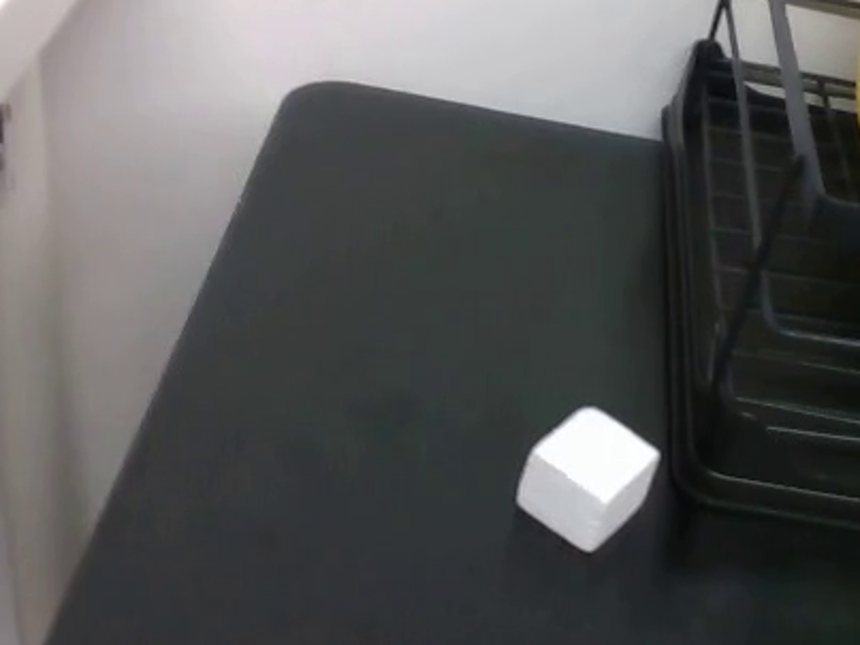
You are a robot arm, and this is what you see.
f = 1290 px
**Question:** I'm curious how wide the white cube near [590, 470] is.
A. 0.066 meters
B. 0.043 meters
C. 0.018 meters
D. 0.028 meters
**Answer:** B

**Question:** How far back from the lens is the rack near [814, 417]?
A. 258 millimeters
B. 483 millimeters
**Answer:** B

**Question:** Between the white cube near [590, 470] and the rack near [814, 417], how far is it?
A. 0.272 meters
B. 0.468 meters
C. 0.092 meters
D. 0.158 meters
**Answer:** C

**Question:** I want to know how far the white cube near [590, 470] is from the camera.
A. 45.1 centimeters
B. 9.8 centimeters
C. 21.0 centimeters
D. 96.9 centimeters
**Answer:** A

